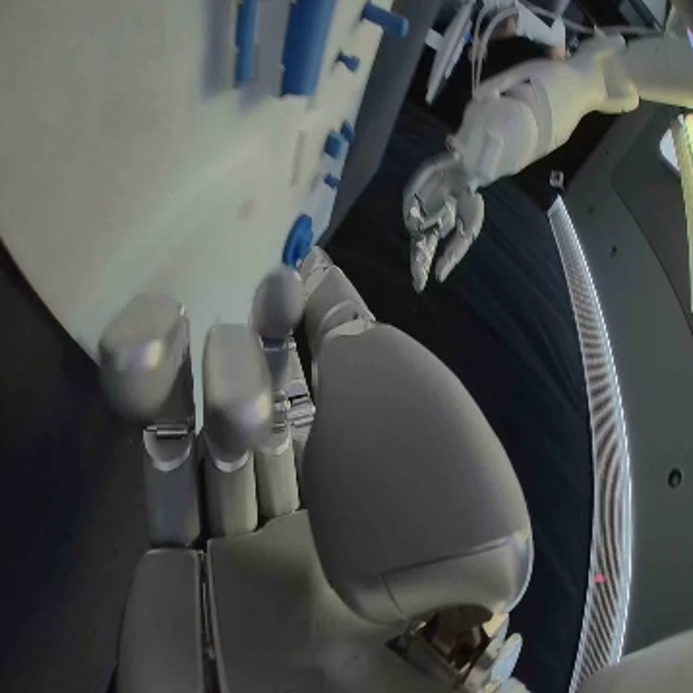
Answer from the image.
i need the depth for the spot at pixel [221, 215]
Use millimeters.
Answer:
164 mm
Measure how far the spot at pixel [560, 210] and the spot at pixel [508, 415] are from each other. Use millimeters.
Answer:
2485 mm
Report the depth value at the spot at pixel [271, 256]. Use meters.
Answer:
0.293 m
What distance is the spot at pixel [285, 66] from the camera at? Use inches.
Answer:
4.5 in
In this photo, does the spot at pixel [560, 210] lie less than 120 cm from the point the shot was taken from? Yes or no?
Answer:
no
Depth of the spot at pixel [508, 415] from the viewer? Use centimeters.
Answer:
93.1 cm
